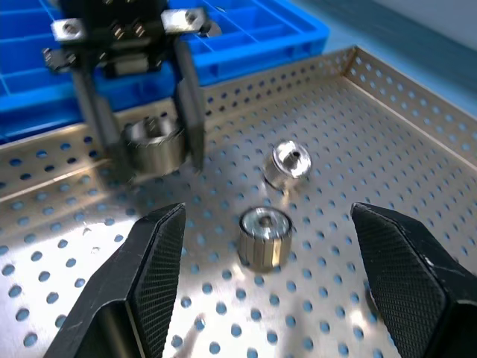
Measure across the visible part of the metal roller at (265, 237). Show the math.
Real size: about 3.1 cm
Edges: (240, 237), (291, 239)
Size in pixels = sqrt((291 - 240)^2 + (239 - 237)^2) = 51 px
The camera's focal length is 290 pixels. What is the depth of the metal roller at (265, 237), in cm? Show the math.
Depth = focal length * real size / size in pixels = 290 * 3.1 / 51 = 17.6 cm
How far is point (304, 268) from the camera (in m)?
0.197
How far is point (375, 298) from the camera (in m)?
0.087
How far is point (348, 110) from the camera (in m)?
0.321
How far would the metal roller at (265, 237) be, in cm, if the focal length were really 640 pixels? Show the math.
Depth = focal length * real size / size in pixels = 640 * 3.1 / 51 = 38.9 cm
